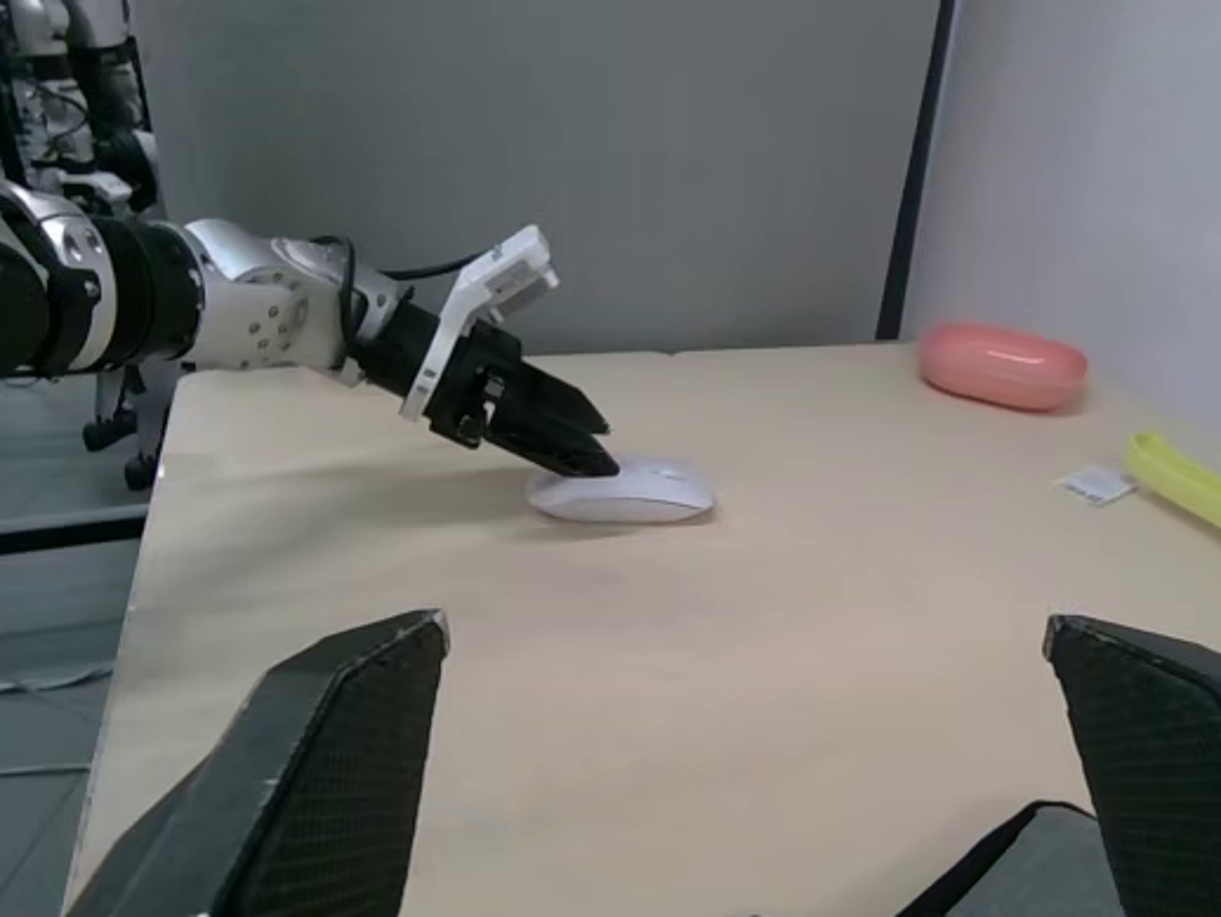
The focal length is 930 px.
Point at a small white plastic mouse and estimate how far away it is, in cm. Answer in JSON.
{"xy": [654, 489], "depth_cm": 55.2}
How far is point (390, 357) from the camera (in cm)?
49.2
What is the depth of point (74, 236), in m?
0.365
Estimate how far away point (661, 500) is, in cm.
54.7
